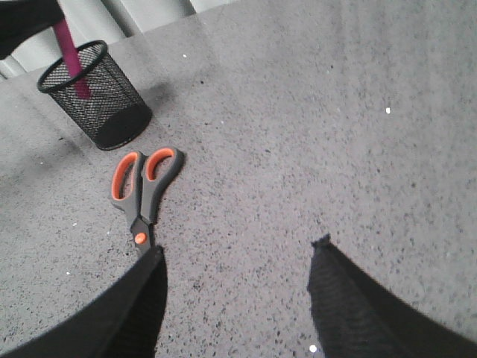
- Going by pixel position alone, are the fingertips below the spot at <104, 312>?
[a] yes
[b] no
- b
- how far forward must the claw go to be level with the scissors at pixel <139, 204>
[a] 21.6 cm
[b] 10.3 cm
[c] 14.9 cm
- a
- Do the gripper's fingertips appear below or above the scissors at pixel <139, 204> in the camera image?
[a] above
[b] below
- b
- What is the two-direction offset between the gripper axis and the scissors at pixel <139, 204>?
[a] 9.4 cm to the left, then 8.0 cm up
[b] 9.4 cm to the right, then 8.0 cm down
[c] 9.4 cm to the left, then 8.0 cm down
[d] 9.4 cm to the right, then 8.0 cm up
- c
